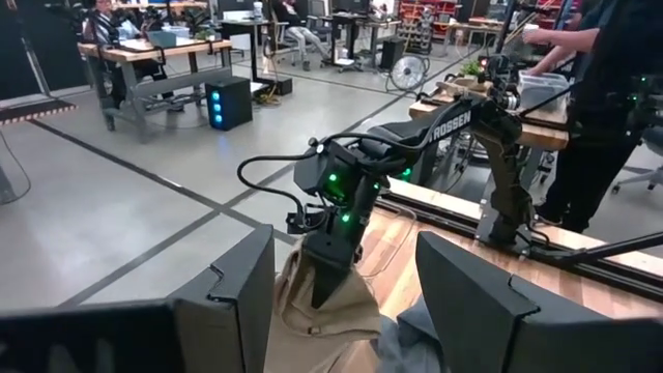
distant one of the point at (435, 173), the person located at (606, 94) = the point at (435, 173)
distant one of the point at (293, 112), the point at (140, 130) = the point at (293, 112)
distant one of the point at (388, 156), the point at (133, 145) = the point at (133, 145)
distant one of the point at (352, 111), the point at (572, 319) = the point at (352, 111)
